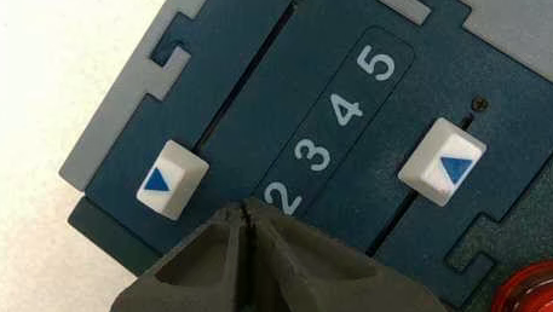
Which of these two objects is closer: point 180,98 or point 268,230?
point 268,230

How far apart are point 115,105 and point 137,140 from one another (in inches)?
0.51

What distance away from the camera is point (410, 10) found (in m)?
0.15

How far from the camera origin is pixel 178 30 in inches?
5.98

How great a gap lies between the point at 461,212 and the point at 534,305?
0.092ft

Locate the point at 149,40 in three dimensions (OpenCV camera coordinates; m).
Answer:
(-0.038, -0.035, 0.153)

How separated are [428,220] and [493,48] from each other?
4.9cm

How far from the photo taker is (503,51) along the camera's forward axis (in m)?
0.14

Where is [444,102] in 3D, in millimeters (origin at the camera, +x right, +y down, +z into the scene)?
(45, -15, 147)

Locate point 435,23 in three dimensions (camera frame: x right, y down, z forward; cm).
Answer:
(4.2, -3.6, 14.6)

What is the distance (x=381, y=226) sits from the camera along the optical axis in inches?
5.95

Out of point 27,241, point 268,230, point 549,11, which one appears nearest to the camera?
point 268,230

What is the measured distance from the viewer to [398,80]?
148mm

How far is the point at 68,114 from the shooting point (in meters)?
0.24

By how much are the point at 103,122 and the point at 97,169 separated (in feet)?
0.05

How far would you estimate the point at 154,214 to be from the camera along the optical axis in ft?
0.51

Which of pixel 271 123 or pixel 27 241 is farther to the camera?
pixel 27 241

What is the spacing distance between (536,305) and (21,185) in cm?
21.4

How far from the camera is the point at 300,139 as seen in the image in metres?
0.15

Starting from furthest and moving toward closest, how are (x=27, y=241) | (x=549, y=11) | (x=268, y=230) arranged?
(x=27, y=241) → (x=549, y=11) → (x=268, y=230)

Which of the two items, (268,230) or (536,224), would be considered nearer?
(268,230)

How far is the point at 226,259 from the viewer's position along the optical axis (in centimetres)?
10.0

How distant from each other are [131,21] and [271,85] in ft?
0.37
